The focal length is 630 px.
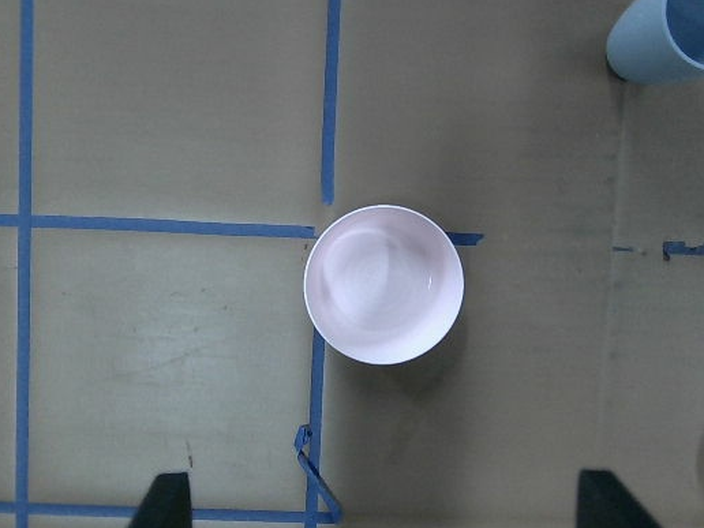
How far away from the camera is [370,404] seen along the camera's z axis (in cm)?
52.7

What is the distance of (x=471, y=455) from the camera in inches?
21.07

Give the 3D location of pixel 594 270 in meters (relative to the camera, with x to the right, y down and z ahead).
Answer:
(0.199, 0.005, 0.523)

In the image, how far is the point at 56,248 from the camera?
50.1cm

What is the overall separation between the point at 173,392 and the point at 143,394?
2.5 cm

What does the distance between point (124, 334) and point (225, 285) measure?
0.091 metres

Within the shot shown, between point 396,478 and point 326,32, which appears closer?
point 326,32

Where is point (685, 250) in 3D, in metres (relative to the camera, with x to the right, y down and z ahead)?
(0.275, -0.011, 0.524)

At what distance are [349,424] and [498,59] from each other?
1.053 feet

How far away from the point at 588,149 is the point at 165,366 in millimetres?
387

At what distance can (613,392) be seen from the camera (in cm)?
53.5

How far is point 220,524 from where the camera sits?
532 millimetres

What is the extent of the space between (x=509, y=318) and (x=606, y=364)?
9.1cm

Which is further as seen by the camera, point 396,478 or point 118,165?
point 396,478

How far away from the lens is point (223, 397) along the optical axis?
52.1 cm

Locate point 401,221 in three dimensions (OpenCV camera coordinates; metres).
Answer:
(0.038, -0.032, 0.483)

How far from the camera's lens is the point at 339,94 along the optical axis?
499 mm

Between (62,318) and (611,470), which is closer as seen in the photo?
(62,318)

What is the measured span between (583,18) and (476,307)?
0.247 metres

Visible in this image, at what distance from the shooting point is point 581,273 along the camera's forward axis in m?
0.523

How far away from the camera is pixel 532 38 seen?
1.643 feet
